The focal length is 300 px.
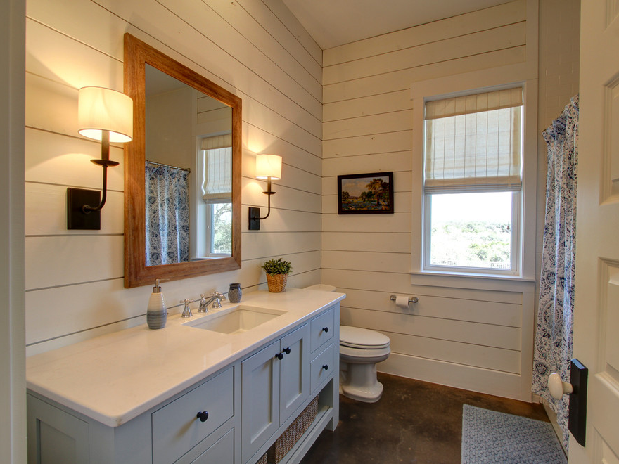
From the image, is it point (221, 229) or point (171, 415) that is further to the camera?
point (221, 229)

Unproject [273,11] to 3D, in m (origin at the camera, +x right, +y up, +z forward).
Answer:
(-0.26, 1.60, 2.22)

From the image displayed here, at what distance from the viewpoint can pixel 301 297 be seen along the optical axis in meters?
1.91

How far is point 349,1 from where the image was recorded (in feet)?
7.62

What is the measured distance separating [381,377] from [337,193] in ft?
5.60

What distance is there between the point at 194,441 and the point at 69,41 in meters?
1.42

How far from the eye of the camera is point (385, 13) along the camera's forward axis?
243 cm

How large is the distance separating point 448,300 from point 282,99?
6.89 feet

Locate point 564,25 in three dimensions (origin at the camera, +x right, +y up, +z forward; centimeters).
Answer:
(185, 150, 214)

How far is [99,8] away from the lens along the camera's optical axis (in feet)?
3.87

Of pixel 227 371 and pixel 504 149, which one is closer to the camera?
pixel 227 371

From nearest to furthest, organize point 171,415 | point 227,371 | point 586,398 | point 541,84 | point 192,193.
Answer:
point 586,398
point 171,415
point 227,371
point 192,193
point 541,84

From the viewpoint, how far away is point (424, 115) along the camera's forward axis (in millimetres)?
2599

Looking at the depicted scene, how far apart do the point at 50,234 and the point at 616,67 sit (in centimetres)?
157

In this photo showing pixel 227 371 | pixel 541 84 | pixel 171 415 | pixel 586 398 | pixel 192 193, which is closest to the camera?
pixel 586 398

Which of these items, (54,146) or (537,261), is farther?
(537,261)

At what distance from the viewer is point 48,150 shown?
1057mm

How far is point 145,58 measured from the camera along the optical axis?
1345 millimetres

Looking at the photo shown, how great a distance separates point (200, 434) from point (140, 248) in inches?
30.2

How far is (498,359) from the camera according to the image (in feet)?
7.70

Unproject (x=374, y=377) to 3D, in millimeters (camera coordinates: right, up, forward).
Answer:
(516, -1152, 2377)

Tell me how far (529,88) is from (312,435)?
2.79 metres

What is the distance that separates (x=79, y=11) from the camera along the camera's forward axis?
1126mm
